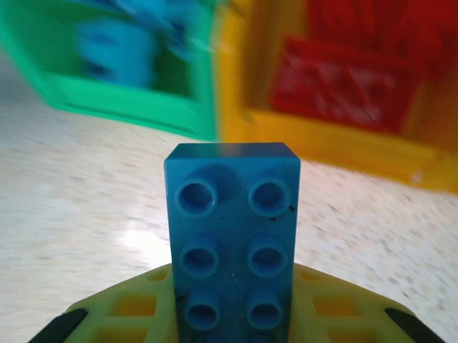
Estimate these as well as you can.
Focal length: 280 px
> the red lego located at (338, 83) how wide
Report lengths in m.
Approximately 0.034m.
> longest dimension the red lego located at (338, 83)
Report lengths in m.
Approximately 0.064m.
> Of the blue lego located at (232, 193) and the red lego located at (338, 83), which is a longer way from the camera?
The red lego, by depth.
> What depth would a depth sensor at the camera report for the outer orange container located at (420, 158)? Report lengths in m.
The outer orange container located at (420, 158) sits about 0.132m away.
